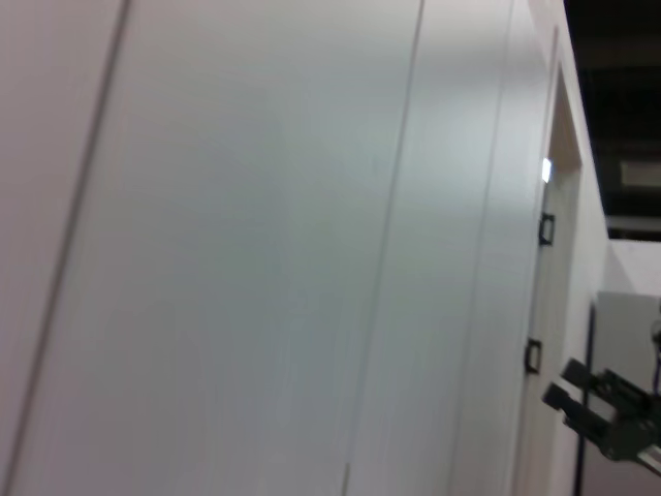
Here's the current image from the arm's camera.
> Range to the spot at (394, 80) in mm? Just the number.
630
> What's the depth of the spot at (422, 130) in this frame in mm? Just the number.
708
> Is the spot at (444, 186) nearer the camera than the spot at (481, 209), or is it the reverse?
spot at (444, 186)
